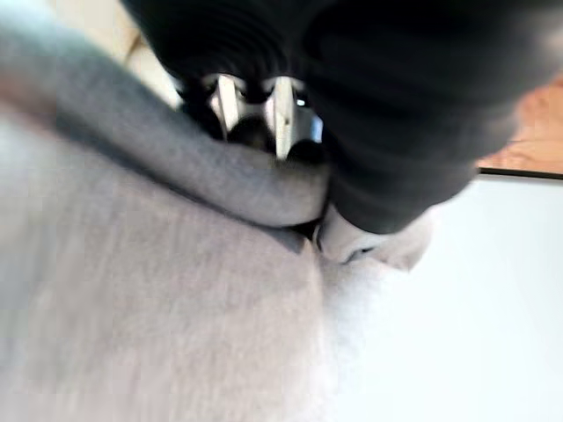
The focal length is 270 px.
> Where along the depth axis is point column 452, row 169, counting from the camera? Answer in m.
Approximately 0.056 meters
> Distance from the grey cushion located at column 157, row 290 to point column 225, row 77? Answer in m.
Approximately 0.076 meters
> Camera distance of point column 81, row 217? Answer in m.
Approximately 0.110 meters
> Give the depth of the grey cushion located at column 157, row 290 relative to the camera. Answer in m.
Approximately 0.097 meters
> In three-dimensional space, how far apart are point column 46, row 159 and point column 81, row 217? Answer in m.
Approximately 0.051 meters
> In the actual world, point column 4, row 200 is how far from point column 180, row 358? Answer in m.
Approximately 0.107 meters
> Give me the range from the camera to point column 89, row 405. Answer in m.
Approximately 0.082 meters
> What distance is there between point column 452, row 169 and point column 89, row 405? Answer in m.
Approximately 0.122 meters
